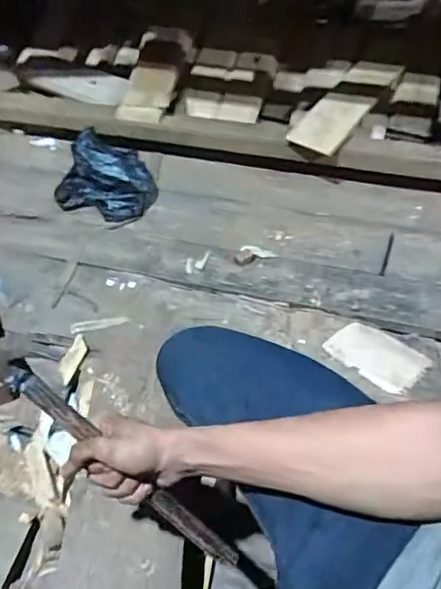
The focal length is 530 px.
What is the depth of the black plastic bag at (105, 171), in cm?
120.4
